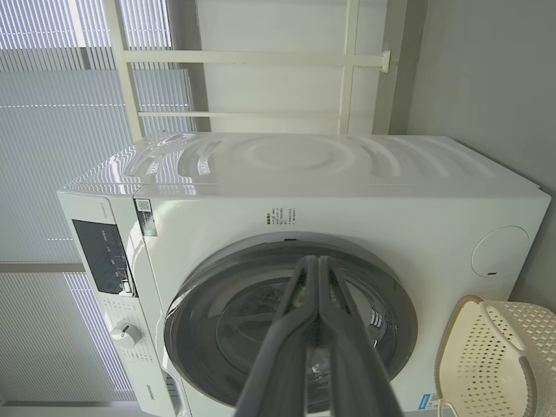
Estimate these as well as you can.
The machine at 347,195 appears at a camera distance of 0.469 m.
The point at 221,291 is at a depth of 0.537 m.
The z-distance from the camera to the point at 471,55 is 0.726 m.
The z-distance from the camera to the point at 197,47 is 1.173 m.
